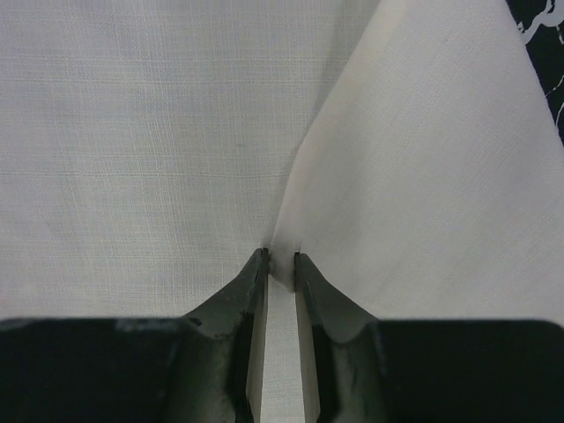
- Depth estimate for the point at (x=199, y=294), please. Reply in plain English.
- From where the picture was taken, the point at (x=199, y=294) is about 16.0 centimetres away.
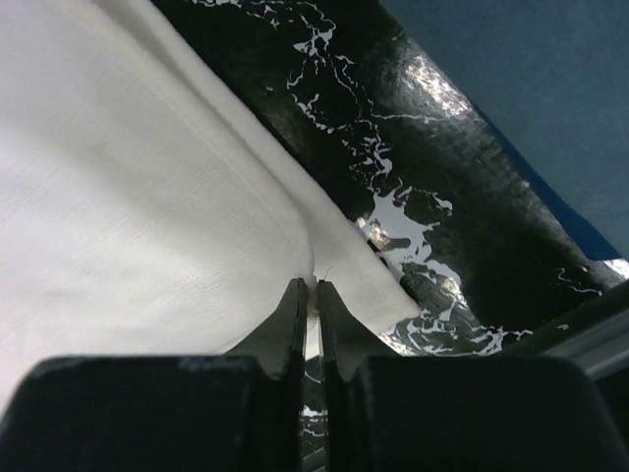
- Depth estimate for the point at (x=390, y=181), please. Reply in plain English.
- From where the picture was taken, the point at (x=390, y=181) is about 14.0 centimetres away.
